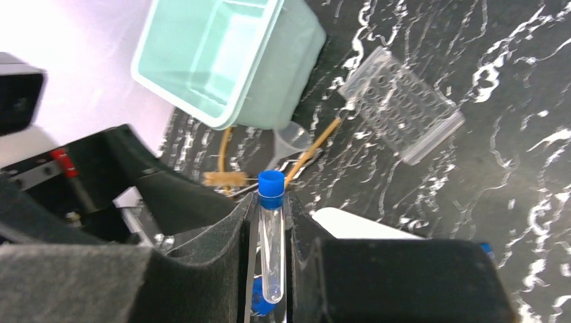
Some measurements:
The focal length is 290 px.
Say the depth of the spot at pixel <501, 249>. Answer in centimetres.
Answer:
29.5 cm
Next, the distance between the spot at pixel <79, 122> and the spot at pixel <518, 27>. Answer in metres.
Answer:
0.748 m
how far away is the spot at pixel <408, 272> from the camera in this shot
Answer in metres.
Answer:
0.032 m
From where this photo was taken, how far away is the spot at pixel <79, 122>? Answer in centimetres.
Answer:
60.7 cm
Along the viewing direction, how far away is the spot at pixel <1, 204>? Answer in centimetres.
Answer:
13.2 cm
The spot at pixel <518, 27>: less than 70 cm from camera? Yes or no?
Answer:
Yes
